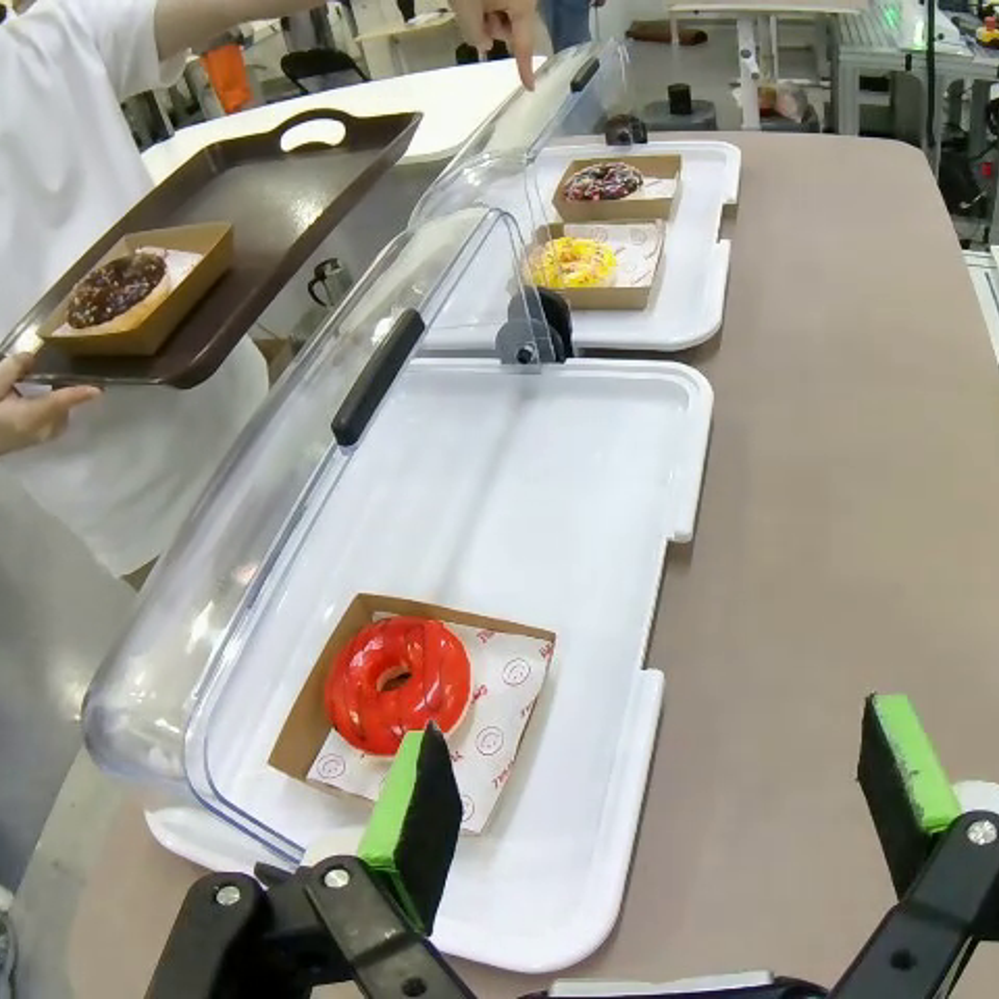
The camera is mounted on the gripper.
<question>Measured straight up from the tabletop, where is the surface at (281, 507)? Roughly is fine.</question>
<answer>19 cm.</answer>
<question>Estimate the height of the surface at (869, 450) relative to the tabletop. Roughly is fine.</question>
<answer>0 cm.</answer>
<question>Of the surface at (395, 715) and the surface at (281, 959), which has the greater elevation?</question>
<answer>The surface at (281, 959).</answer>
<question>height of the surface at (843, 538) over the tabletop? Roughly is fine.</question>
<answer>0 cm.</answer>
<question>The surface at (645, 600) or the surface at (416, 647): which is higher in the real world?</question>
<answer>The surface at (416, 647).</answer>
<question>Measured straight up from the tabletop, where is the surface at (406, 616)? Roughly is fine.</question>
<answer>4 cm.</answer>
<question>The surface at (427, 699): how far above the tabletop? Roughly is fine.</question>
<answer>4 cm.</answer>
